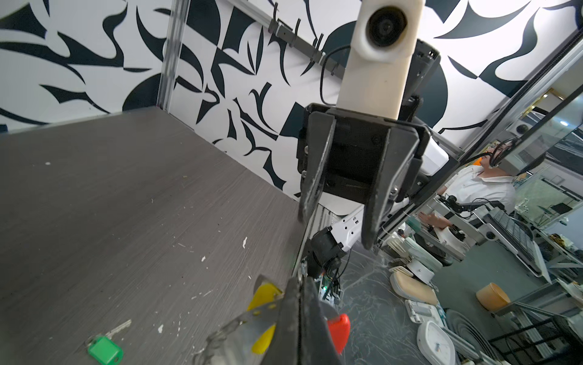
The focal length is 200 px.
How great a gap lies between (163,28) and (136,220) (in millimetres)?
610

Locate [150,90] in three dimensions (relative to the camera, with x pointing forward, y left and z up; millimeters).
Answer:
(762, 558, 294)

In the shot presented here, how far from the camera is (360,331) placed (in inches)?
20.76

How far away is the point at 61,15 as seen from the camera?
17.97 inches

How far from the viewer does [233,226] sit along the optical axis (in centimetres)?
57.2

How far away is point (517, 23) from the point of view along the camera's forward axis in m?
0.519

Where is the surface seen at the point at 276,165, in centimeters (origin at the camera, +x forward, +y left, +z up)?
(84.3, 9.3, 3.6)

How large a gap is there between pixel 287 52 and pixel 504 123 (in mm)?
672

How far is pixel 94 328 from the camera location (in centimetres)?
31.2

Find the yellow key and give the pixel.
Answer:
(264,292)

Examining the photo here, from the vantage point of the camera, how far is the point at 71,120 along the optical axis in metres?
0.556

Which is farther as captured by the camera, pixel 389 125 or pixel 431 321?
pixel 431 321

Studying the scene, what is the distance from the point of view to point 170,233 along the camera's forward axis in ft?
1.542

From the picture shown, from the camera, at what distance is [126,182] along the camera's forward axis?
1.655 ft

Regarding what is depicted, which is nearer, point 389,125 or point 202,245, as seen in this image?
point 389,125

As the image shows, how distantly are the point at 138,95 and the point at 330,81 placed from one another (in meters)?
0.681

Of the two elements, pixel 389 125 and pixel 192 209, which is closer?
pixel 389 125

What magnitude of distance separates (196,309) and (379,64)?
47.6cm
